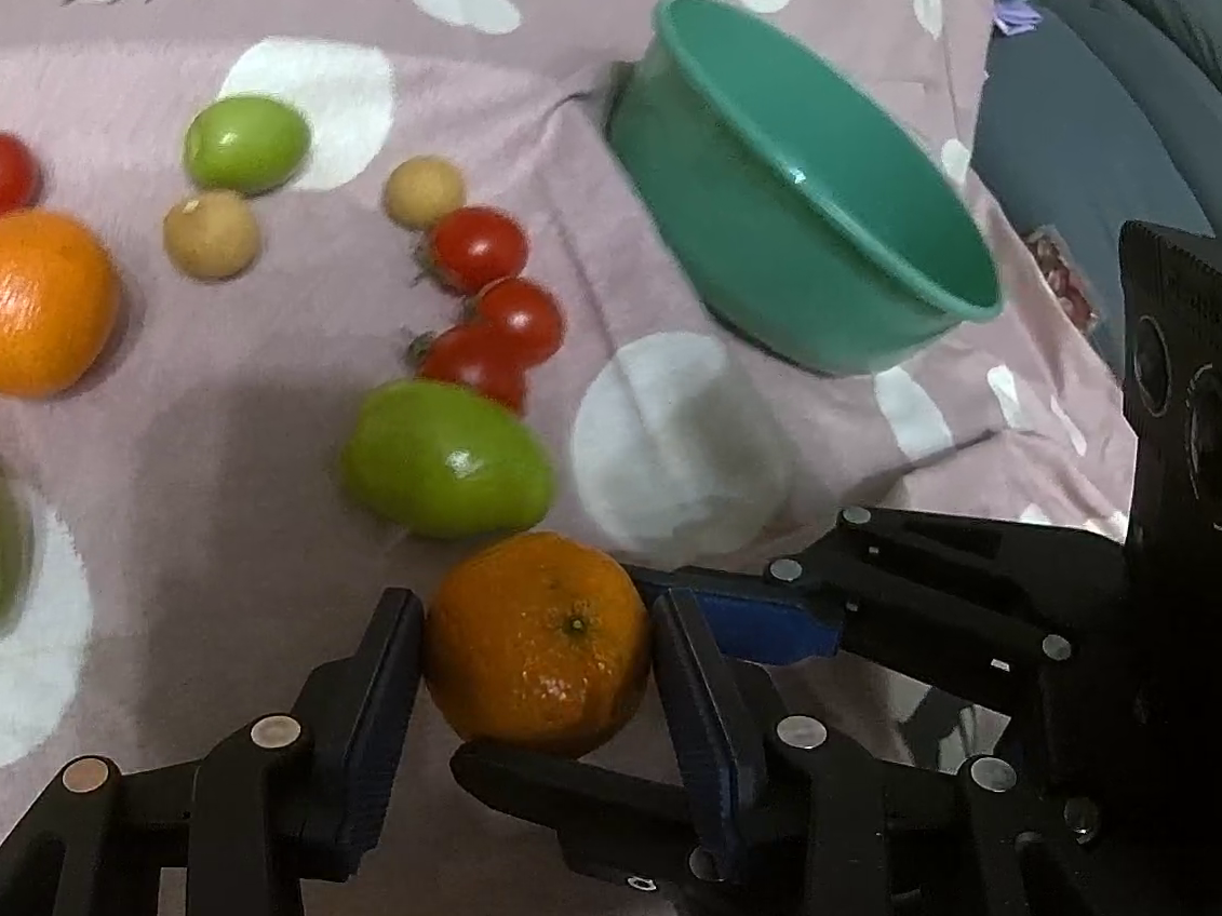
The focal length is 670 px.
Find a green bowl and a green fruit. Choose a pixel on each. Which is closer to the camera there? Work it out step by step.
Green bowl: pixel (795, 204), depth ≈ 19.5 cm
Green fruit: pixel (435, 458), depth ≈ 14.4 cm
Depths: 14.4 < 19.5
Closer to the camera: green fruit
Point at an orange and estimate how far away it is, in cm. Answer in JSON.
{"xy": [34, 292], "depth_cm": 11.3}
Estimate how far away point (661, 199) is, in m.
0.236
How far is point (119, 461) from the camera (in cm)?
14.0
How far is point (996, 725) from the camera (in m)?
0.220
